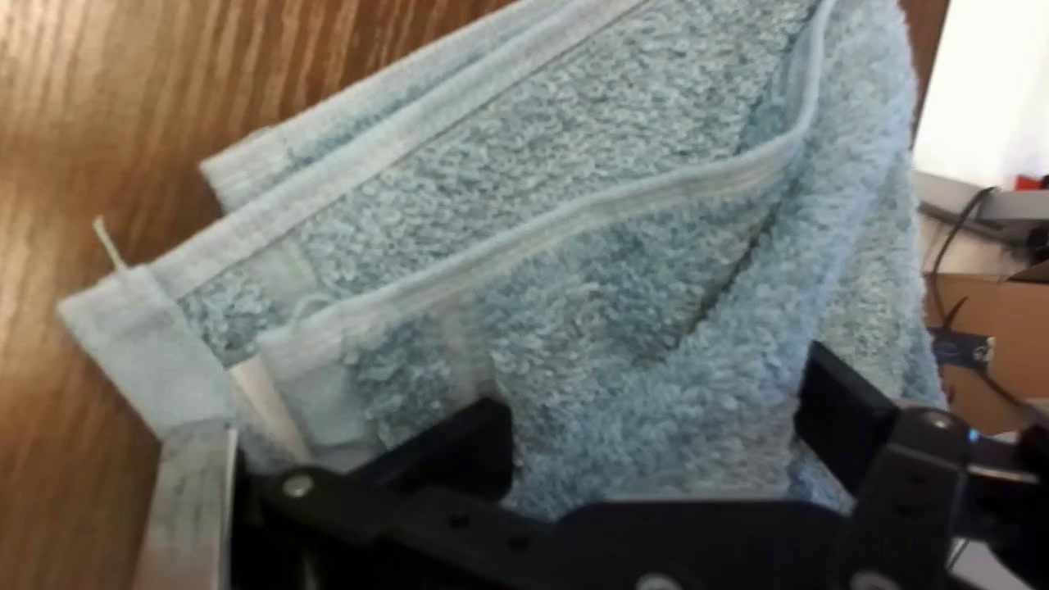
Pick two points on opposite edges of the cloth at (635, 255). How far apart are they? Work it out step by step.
Actual span: about 17.4 cm
Edge pixels: (122, 273), (916, 246)
Span in the image = sqrt((916 - 122)^2 + (273 - 246)^2) = 794 px
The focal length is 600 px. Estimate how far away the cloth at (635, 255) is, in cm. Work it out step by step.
Distance = focal length * actual span / span in the image = 600 * 17.4 / 794 = 13.1 cm
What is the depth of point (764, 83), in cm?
14.1
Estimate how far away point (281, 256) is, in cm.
11.7
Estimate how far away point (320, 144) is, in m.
0.12
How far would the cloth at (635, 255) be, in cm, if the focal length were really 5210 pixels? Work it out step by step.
Distance = focal length * actual span / span in the image = 5210 * 17.4 / 794 = 114.2 cm
